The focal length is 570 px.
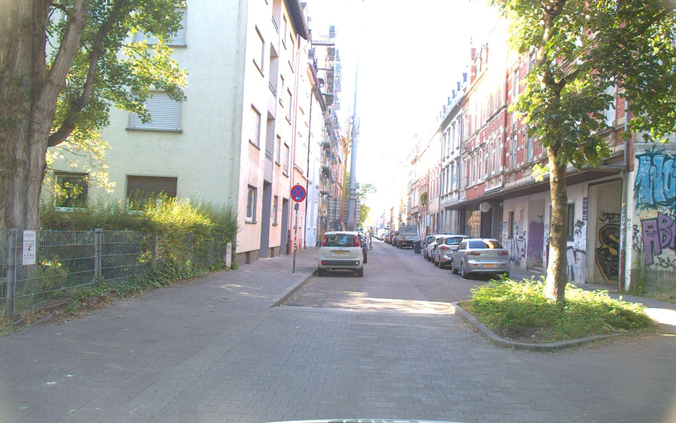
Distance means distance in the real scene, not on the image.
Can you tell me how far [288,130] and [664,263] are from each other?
19.1 m

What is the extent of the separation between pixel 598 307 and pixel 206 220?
9.71m

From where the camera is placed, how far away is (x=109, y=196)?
19087 millimetres

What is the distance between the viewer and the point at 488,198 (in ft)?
104

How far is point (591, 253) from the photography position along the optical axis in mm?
19673

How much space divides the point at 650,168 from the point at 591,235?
12.4 ft

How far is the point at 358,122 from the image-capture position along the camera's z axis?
5246 cm

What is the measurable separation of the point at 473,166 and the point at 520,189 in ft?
57.1

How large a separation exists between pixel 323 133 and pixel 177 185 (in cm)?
3488

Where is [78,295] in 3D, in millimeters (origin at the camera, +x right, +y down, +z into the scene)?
(-4047, 1265, 8678)

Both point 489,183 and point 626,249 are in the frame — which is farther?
point 489,183

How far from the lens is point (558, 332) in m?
8.44

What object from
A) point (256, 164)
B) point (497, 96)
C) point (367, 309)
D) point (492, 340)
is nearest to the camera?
point (492, 340)

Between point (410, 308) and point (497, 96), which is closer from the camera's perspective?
point (410, 308)

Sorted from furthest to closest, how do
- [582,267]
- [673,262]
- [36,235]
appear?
[582,267], [673,262], [36,235]

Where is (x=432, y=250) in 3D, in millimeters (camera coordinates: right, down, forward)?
(5274, 2387, 33809)

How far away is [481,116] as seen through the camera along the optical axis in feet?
129

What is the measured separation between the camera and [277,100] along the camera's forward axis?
2622 centimetres

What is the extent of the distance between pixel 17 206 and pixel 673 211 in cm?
1644

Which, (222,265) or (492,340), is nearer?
(492,340)

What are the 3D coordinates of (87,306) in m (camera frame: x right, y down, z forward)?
(-3.95, 1.44, 8.79)

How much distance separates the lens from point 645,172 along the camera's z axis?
1653 cm

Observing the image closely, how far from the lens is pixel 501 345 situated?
767 centimetres
